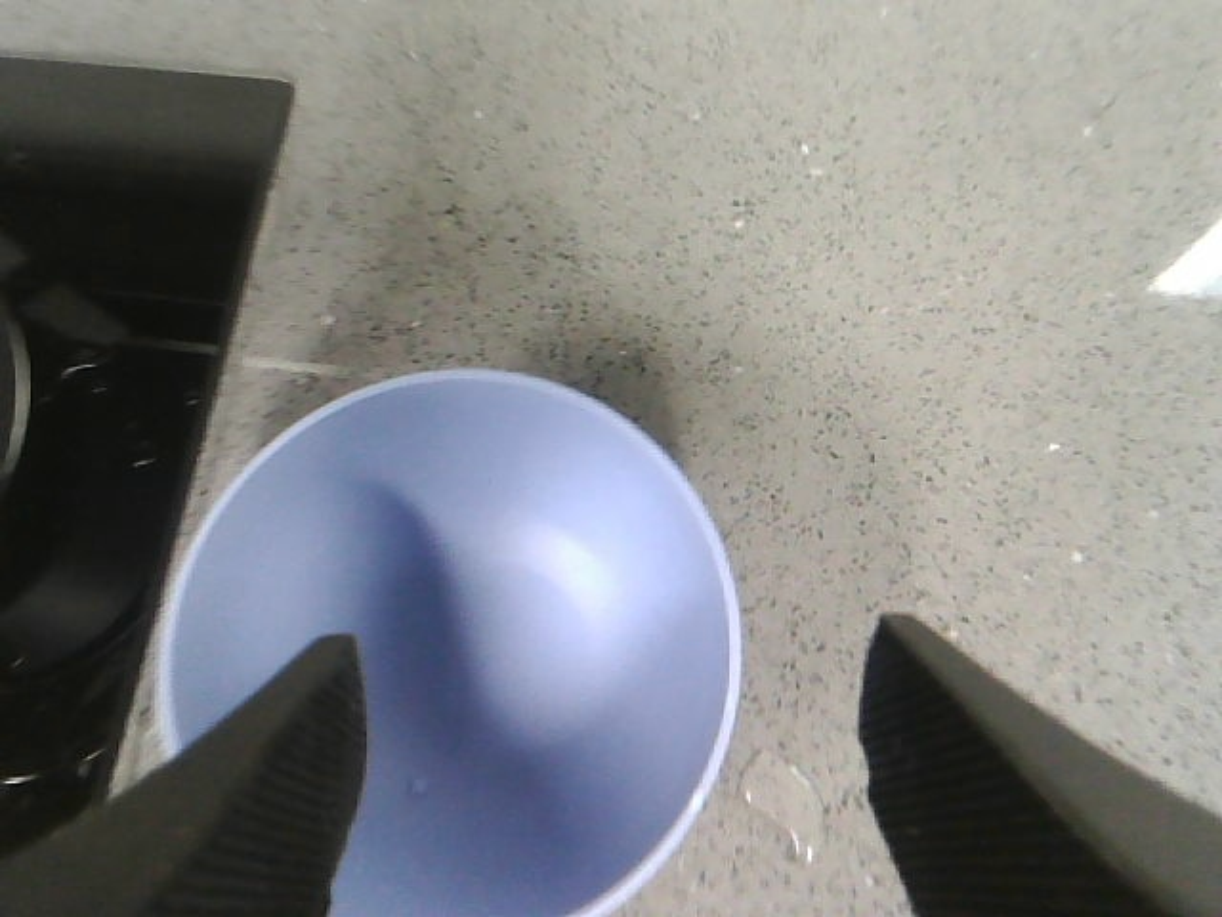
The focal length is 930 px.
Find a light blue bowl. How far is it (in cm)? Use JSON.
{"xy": [524, 568], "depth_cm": 30.6}
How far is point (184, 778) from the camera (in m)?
0.08
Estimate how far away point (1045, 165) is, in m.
0.35
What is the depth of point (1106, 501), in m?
0.31
